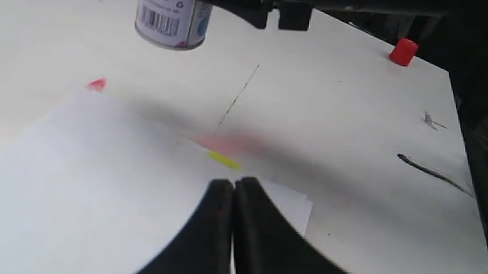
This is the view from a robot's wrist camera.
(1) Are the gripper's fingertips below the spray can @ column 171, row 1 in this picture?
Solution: yes
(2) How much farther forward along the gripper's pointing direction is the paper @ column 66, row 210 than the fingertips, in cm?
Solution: 14.8 centimetres
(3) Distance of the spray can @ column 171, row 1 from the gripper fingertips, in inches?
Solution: 7.5 inches
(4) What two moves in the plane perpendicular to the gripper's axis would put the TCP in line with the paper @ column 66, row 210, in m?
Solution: left by 0.111 metres, down by 0.092 metres
